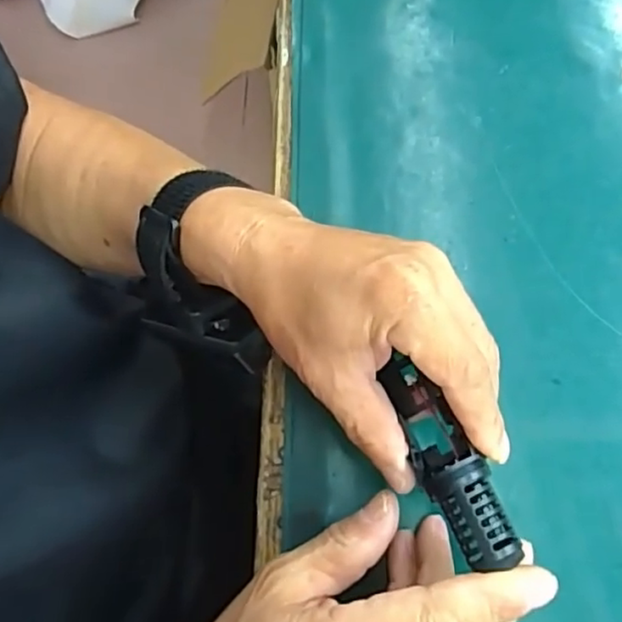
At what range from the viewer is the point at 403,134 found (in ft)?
1.242

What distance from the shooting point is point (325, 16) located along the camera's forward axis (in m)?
0.415

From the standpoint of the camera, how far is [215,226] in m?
0.283

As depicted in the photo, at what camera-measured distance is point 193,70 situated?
1.508m

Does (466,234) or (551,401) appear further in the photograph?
(466,234)

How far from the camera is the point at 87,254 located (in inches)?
13.74

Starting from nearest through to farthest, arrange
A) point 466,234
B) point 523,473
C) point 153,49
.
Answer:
point 523,473 → point 466,234 → point 153,49

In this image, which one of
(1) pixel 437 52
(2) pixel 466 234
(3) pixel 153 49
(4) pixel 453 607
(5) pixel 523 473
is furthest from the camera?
(3) pixel 153 49

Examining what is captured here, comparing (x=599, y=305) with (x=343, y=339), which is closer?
(x=343, y=339)

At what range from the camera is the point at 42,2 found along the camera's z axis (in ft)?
4.643

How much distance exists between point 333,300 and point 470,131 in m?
0.192

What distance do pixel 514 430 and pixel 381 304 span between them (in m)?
0.130

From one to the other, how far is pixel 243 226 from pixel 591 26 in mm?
285

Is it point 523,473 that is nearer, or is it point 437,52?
point 523,473

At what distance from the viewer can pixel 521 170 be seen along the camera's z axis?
0.359 m

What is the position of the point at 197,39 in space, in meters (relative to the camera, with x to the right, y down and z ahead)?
(-0.276, -0.671, 1.476)

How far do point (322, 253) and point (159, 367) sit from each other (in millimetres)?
158

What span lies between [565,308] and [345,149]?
0.549 feet

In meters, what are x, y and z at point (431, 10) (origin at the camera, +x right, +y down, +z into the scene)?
(0.084, -0.211, 0.401)

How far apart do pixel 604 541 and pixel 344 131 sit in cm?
27.5

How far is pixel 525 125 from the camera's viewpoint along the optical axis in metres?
0.366

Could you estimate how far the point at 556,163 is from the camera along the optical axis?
0.357 m

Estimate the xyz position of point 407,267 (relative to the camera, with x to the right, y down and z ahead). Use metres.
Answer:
(0.039, -0.018, 0.242)
